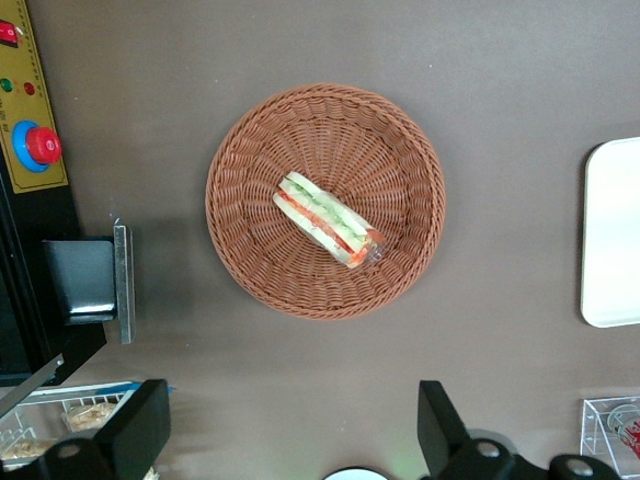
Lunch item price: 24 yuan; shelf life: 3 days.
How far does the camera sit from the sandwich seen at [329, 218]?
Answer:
19.0 in
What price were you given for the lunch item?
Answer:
The lunch item's price is 24 yuan.
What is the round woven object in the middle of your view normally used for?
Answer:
It is normally used for holding or serving things such as food.
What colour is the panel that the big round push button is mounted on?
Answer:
Yellow
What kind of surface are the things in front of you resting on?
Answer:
A plain grey tabletop
